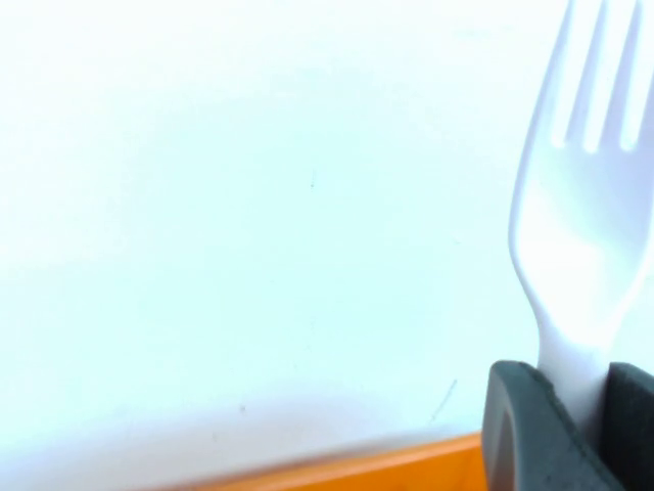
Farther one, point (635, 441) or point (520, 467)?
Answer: Point (635, 441).
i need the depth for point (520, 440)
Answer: 0.084 metres.
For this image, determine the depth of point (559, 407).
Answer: 0.093 metres.
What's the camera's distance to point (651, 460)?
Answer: 0.094 metres.
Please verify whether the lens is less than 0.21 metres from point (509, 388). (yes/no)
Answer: Yes.
